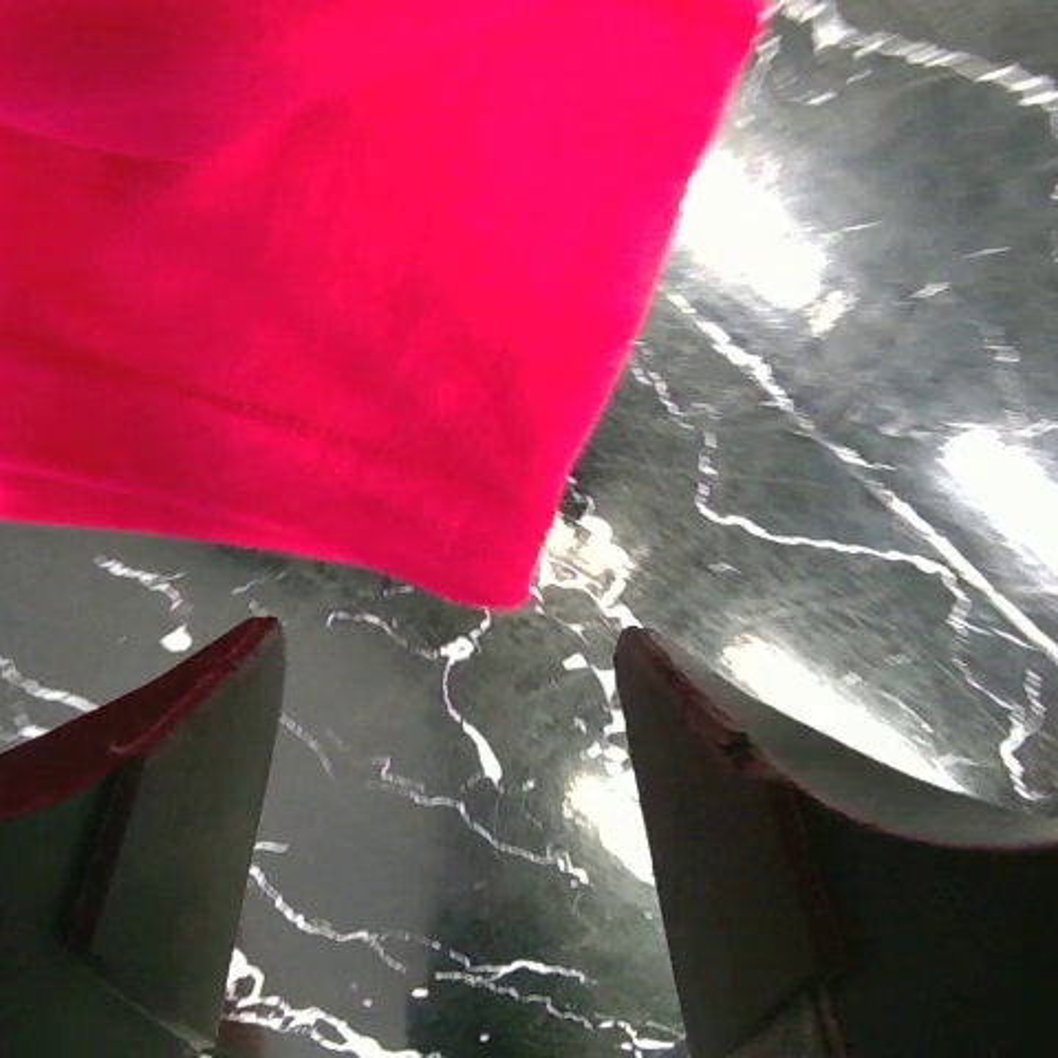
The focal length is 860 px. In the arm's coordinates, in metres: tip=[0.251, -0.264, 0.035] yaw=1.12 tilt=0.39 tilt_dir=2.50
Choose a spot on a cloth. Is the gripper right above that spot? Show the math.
Cloth: pixel (261, 274)
Where the gripper would land: (447, 616)
Gap right in the picture ~ -0.029 m
Gap up in the picture ~ 0.059 m
Picture right, in the arm's axes = (cos(yaw), sin(yaw)) = (cos(1.12), sin(1.12)) = (0.436, 0.900)
Picture up, in the arm's axes = (-sin(yaw), cos(yaw)) = (-0.900, 0.436)
Move = gap right * picture right + gap up * picture up = -0.029 * (0.436, 0.900) + 0.059 * (-0.900, 0.436) = (-0.066, 0.000) m
Target = tip + move = (0.251, -0.264) + (-0.066, 0.000) = (0.185, -0.264) m
Distance to move = sqrt((-0.066)**2 + 0.000**2) = 0.066 m
Lined up (within 0.02 m)? 0.066 >= 0.02, so no
